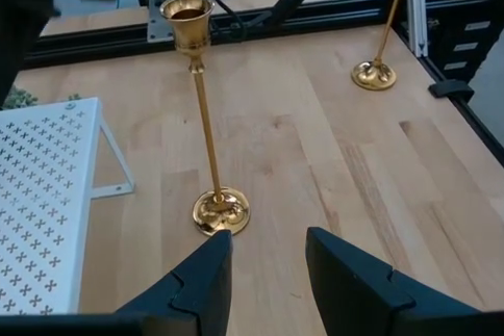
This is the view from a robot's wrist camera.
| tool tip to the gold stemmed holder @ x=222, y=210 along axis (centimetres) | 24.5 |
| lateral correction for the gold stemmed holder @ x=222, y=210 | left |
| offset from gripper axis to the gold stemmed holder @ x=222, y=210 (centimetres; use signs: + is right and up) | -2.5, -10.4 |
